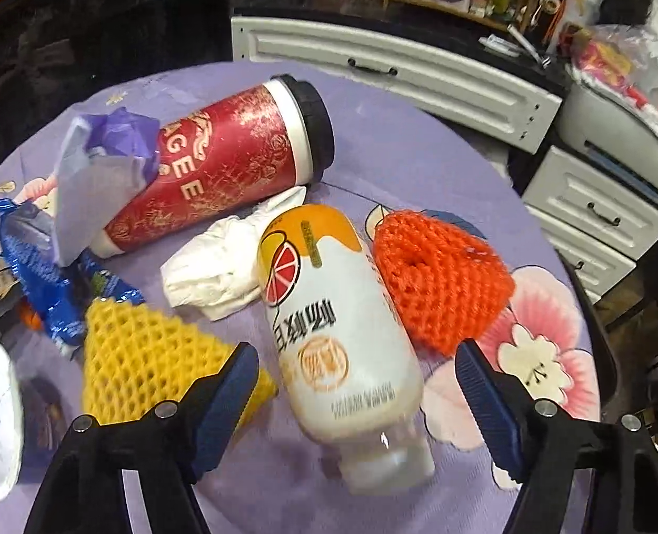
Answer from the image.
the point at (579, 168) depth estimate - 52.5 centimetres
distance camera to the point at (389, 137) - 29.7 centimetres
the point at (369, 347) camera depth - 12.2 centimetres
depth to the point at (189, 89) - 34.8 centimetres
camera distance the point at (565, 78) minus the point at (460, 520) - 32.2 centimetres
spatial distance the point at (460, 520) to the point at (565, 78) - 73.9 centimetres
